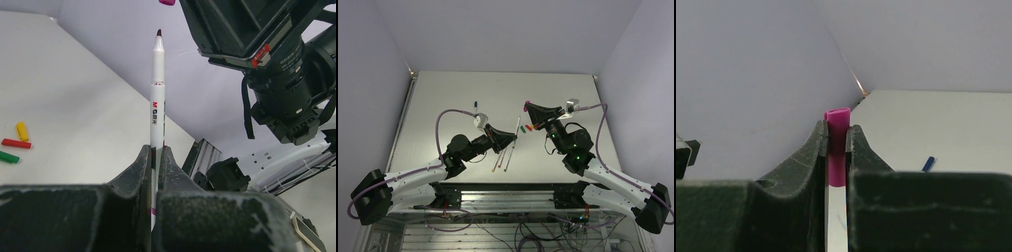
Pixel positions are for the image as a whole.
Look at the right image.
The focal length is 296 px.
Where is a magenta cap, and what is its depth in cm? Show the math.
Pixel: (837, 121)
Endpoints: (837, 109), (837, 187)
Size in pixels = 187 - 109 = 78 px
True size ~ 3.7 cm
Distance = focal length * true size / size in pixels = 296 * 3.7 / 78 = 14.0 cm
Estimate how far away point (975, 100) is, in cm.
72.1
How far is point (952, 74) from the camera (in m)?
0.775
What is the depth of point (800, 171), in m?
0.085
